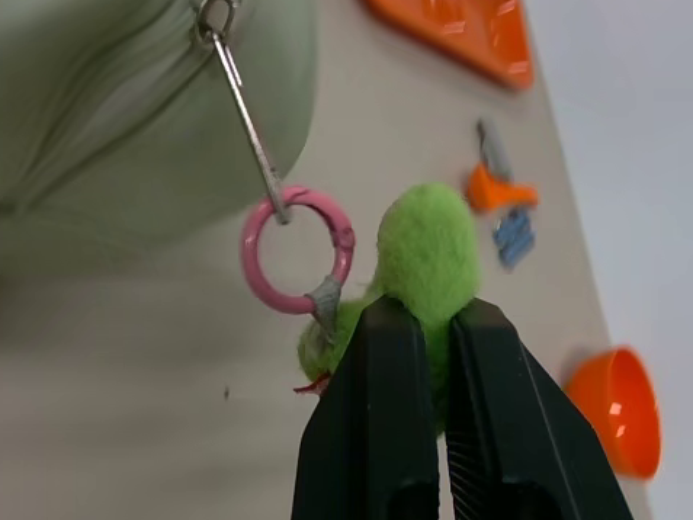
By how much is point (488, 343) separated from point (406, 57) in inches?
15.34

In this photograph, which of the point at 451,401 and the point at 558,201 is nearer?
the point at 451,401

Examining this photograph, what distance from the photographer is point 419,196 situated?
92mm

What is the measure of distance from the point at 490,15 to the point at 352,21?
0.23 meters

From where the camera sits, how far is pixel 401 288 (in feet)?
0.28

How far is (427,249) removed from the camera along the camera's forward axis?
88mm

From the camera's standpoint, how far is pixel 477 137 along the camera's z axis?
48.3cm

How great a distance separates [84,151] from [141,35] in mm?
28

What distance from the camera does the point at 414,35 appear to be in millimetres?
444

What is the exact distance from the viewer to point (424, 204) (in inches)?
3.59

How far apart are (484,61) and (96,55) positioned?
0.47m

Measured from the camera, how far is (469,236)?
0.09 metres

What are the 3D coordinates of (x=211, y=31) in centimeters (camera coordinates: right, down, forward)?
(-2.7, -4.5, 11.3)

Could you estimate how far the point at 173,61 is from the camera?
113 millimetres

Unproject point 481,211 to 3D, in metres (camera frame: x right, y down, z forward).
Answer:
(0.108, -0.039, 0.451)

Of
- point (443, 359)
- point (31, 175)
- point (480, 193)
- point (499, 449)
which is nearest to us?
point (499, 449)

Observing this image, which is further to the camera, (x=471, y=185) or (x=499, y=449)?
(x=471, y=185)

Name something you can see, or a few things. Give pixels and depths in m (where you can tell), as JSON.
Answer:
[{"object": "plush", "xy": [426, 252], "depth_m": 0.087}, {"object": "pink ring", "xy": [295, 247]}]
